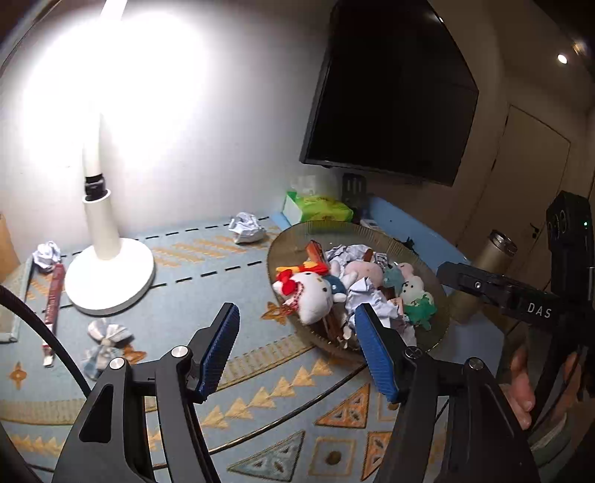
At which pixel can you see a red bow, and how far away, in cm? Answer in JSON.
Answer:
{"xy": [286, 284], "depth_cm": 21.8}

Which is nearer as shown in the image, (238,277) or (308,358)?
(308,358)

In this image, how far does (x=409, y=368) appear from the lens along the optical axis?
6.6cm

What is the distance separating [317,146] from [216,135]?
0.175 meters

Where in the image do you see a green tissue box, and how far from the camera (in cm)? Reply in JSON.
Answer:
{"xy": [316, 210], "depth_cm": 46.7}

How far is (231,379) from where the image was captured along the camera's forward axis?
0.679 feet

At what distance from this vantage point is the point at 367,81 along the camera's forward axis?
0.316m

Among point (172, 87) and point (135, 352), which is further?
point (172, 87)

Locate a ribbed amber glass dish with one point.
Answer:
(297, 232)

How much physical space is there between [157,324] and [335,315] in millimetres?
214

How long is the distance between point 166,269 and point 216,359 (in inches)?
11.26

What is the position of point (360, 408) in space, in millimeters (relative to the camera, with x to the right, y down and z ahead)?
(73, 180, 202)

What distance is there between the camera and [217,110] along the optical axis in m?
0.319

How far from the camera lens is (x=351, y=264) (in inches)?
11.54

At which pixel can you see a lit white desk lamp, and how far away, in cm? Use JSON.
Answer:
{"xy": [108, 268], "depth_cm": 25.4}

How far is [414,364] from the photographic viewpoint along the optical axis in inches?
2.55

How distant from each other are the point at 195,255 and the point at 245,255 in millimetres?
87

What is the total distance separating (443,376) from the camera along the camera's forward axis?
61 millimetres

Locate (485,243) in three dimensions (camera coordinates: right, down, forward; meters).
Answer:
(0.327, -0.008, 0.291)

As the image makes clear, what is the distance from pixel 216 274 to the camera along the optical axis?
331 mm

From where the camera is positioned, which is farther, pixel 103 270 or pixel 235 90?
pixel 235 90

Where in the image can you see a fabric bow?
(106, 340)

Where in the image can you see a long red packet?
(54, 297)
